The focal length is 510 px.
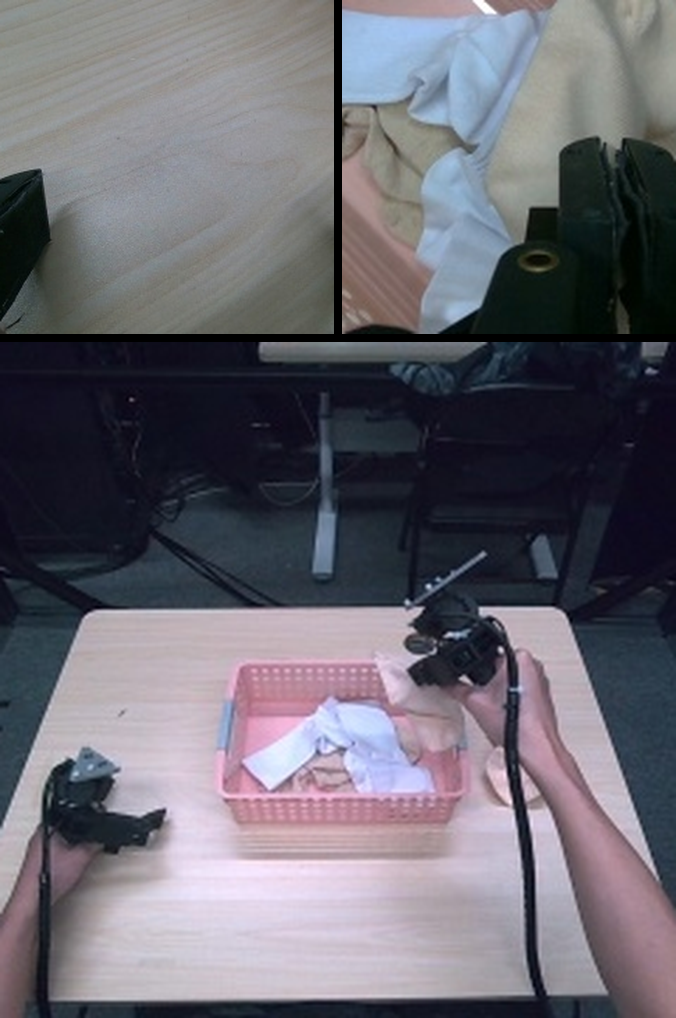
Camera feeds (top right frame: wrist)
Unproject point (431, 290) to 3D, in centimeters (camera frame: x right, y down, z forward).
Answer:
(-3.7, 6.0, 25.5)

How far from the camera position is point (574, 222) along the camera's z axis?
0.080 m

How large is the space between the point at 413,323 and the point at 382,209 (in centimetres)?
6.2

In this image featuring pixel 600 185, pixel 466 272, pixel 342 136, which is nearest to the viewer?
pixel 600 185

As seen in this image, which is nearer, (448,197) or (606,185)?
(606,185)

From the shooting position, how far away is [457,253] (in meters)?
0.253

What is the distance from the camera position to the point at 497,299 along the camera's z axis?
67 mm

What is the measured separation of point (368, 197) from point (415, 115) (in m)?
0.057

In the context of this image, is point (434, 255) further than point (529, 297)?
Yes

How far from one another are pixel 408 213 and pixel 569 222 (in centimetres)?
20.8

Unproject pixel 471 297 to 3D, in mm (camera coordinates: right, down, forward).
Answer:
(-18, 66, 260)

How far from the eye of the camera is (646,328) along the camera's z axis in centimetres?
8.0

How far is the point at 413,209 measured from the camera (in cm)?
27.8

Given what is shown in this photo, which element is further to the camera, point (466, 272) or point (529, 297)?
point (466, 272)

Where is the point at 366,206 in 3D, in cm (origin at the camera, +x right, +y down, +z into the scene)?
(-7.7, 2.2, 29.0)

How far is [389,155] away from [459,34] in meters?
0.077

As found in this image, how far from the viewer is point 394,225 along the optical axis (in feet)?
0.918

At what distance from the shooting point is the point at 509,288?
0.069 meters

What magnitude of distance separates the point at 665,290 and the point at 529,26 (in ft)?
0.771

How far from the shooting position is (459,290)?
0.258 m

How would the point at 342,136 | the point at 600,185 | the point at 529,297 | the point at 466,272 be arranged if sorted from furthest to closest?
the point at 342,136 > the point at 466,272 > the point at 600,185 > the point at 529,297

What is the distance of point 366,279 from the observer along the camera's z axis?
0.280 metres

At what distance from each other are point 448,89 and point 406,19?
79mm
